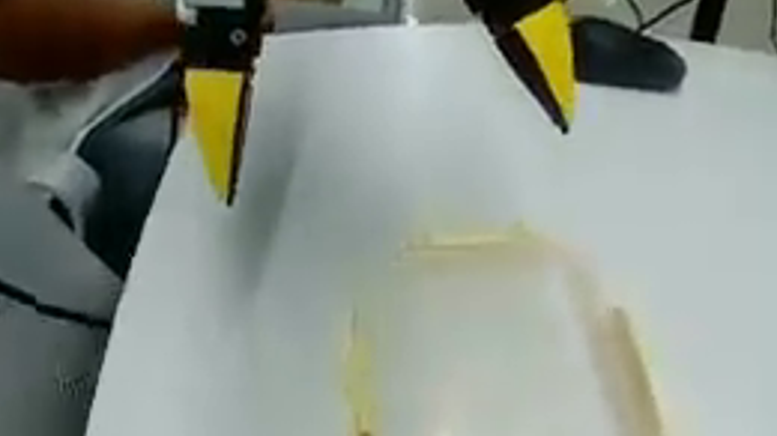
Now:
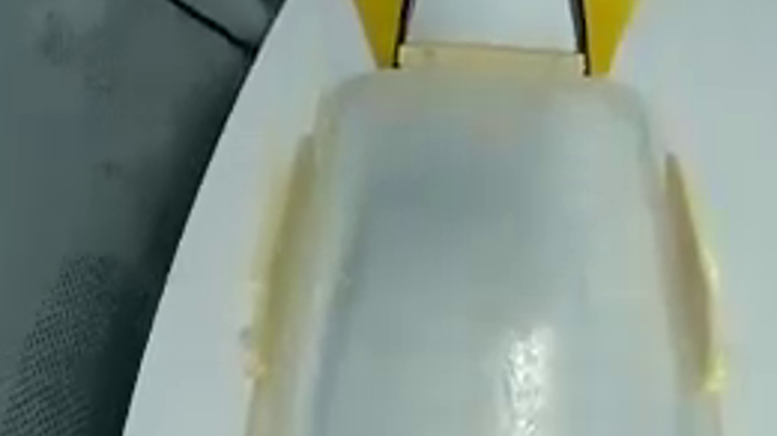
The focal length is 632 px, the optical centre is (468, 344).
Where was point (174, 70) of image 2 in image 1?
out of view
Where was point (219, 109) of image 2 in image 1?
out of view
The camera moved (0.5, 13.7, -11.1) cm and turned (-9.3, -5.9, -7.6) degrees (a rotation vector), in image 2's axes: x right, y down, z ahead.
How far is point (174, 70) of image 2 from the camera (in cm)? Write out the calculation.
Match in image 1: out of view, so can't triangulate
Depth ≈ 33.2 cm
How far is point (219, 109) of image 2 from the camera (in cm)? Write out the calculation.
Match in image 1: out of view, so can't triangulate
Depth ≈ 36.8 cm
